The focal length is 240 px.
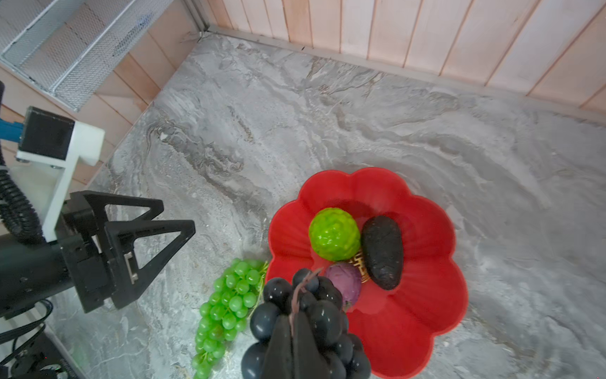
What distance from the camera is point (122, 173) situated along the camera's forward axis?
1.652 ft

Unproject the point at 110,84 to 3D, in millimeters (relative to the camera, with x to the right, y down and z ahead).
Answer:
(-465, -238, 543)

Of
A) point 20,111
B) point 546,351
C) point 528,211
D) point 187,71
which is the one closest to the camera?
point 546,351

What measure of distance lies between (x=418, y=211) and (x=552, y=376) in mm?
217

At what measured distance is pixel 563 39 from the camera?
1.192ft

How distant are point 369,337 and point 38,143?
1.234 feet

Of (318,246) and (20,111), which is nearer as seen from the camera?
(318,246)

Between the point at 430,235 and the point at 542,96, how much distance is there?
328 millimetres

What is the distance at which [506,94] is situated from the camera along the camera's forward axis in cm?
43.0

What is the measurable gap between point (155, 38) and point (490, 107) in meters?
0.756

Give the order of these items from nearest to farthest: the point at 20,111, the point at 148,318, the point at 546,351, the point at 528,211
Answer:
the point at 546,351 < the point at 528,211 < the point at 148,318 < the point at 20,111

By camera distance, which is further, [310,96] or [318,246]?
[310,96]

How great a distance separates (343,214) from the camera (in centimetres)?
32.4

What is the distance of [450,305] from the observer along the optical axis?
287mm

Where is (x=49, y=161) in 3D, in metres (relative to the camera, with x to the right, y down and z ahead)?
(-0.188, -0.019, 0.162)

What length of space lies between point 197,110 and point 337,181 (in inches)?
14.80

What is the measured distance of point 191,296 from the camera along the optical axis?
1.248ft

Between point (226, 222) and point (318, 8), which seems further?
point (318, 8)

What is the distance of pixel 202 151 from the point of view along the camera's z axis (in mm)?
488

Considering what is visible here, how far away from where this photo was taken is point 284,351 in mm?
72

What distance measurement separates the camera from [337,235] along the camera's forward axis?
0.309 metres

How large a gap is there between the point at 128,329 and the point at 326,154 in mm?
444

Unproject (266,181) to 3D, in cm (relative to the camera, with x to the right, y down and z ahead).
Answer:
(-7.0, -1.4, 43.7)
